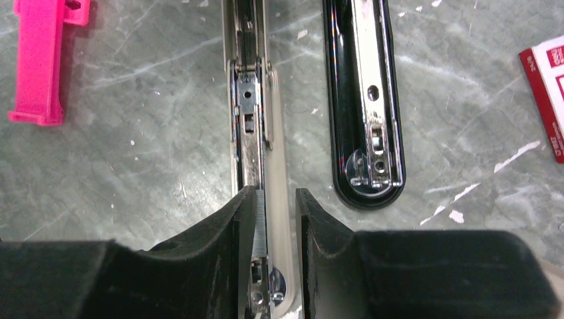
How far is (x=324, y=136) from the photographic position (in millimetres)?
178

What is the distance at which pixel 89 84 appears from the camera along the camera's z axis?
193 millimetres

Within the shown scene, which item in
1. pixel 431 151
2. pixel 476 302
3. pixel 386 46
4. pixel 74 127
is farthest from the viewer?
pixel 74 127

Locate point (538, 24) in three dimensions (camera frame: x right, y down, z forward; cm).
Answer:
(14.6, -7.7, 16.6)

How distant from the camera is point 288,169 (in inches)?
7.06

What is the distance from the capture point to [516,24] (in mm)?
167

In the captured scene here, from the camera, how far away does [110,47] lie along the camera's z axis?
19.2 centimetres

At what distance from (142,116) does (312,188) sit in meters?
0.121

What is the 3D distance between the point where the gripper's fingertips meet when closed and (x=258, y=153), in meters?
0.024

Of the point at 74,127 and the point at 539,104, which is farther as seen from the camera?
the point at 74,127

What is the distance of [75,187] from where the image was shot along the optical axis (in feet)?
0.635

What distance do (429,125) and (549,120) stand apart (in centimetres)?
6.3

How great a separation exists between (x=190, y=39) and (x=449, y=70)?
16.2cm

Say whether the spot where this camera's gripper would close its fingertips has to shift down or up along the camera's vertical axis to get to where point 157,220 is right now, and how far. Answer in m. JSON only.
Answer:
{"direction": "down", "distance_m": 0.022}

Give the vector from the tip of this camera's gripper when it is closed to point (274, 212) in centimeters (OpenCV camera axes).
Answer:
(-0.2, 1.5, 3.0)

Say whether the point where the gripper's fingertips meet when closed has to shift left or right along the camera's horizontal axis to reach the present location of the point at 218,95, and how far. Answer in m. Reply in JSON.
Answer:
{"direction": "left", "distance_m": 0.038}

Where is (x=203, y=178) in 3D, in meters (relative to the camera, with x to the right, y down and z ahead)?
(-0.053, 0.013, 0.185)

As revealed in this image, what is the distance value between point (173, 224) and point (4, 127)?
5.47 inches

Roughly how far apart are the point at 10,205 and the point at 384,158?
249mm

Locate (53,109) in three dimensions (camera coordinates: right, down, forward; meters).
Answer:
(-0.151, -0.031, 0.184)

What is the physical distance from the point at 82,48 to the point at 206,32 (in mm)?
87

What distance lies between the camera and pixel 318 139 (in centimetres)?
17.8

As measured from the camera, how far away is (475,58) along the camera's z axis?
169 millimetres

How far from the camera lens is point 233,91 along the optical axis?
15.5 centimetres

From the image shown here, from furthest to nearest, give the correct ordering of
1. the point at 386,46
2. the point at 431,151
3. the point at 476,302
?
1. the point at 431,151
2. the point at 386,46
3. the point at 476,302

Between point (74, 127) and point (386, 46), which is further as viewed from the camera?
point (74, 127)

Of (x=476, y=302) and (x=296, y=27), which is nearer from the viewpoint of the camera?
(x=476, y=302)
